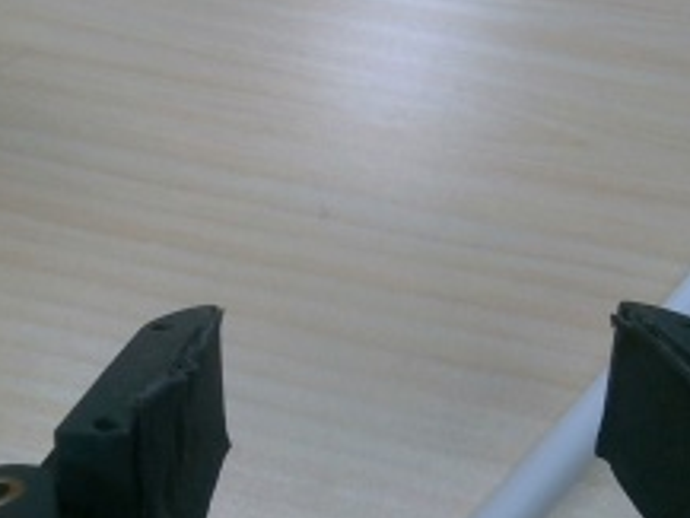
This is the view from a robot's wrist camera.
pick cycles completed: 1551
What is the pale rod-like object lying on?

It's on the light wood-grain surface.

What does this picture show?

A slightly blurry wrist-camera view of an open dark gripper above a light wood-grain surface, with a pale rod-like object at the lower right.

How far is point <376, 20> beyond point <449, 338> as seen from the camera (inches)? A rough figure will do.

Around 3 inches.

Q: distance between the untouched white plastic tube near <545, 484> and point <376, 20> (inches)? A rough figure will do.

Around 7 inches.

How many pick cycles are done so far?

1551 pick cycles are done.

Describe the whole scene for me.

Two dark gripper fingers reach in from the bottom left and bottom right, held open over a light wood-grain surface. A pale, smooth tube-like object runs diagonally through the lower right, partly hidden by the right finger. The rest of the surface is bare, with a soft patch of glare near the top.

